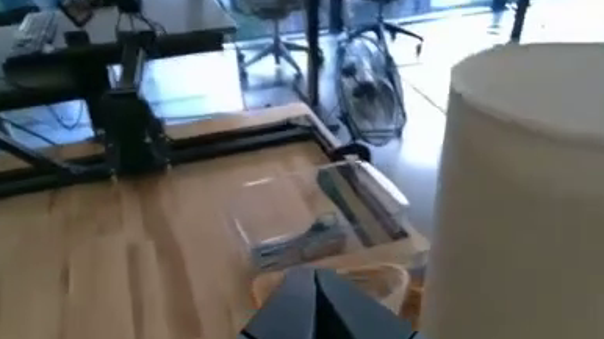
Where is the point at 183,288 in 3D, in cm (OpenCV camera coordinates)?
(-17.8, 17.9, 74.4)

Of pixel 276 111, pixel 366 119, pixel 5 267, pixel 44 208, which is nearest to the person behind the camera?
pixel 5 267

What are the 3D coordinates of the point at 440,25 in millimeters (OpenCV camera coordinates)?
(1198, -1246, 4573)

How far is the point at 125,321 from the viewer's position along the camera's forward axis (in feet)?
2.253

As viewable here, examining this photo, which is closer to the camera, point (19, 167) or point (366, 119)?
point (19, 167)

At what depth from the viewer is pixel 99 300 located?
28.41 inches

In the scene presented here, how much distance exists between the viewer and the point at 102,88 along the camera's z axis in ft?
4.267

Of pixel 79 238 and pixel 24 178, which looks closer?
pixel 79 238

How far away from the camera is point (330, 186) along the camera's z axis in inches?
38.15

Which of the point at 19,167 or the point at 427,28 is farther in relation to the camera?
the point at 427,28

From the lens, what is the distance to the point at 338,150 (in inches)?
40.37

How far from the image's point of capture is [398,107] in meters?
2.822

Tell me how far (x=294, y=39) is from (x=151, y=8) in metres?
2.228

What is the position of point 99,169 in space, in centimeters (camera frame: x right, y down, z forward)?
(-40.3, 0.0, 98.6)

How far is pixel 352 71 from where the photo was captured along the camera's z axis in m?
2.848

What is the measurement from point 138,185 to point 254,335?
3.166 ft

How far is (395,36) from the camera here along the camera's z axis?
4.267 m

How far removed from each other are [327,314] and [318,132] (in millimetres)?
1038

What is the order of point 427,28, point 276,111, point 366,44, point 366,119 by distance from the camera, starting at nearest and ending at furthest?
point 276,111 → point 366,119 → point 366,44 → point 427,28

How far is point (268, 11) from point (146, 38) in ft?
8.276

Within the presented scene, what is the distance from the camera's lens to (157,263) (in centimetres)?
78.8

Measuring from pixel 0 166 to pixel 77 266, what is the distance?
0.401 meters

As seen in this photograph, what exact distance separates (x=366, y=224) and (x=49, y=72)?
3.182ft
